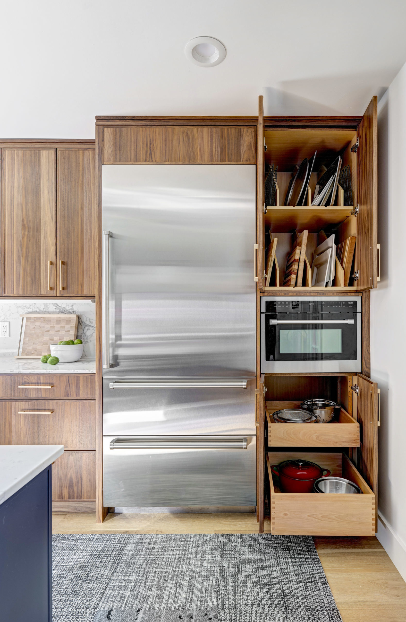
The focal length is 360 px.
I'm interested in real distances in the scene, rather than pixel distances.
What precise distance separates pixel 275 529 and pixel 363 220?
161cm

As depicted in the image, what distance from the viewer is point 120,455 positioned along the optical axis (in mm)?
2055

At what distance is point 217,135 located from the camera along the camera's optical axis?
2.03 meters

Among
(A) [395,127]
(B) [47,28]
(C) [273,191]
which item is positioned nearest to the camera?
(B) [47,28]

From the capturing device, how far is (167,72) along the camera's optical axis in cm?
166

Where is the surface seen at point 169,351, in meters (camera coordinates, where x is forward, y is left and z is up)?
(2.03, 0.19, -0.23)

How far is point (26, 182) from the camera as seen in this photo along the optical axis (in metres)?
2.29

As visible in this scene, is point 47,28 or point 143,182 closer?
point 47,28

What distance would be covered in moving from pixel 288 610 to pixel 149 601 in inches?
22.5

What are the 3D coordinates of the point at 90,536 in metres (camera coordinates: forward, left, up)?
(1.95, 0.60, -1.21)

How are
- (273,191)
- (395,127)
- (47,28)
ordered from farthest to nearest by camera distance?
(273,191)
(395,127)
(47,28)

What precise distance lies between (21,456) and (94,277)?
154 cm

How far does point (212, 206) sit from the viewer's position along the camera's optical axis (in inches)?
79.5

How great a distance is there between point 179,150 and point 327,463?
6.98ft

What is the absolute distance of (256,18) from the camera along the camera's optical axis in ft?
4.43

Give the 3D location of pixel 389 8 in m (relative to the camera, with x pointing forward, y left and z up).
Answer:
(1.31, -0.68, 1.10)

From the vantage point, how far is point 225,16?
134 centimetres

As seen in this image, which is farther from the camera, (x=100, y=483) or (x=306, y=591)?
(x=100, y=483)

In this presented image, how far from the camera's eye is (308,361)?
2.08m

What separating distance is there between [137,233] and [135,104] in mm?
672

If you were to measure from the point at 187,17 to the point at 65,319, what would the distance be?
6.50ft

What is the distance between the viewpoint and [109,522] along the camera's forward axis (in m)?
2.08

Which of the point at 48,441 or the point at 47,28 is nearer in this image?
the point at 47,28
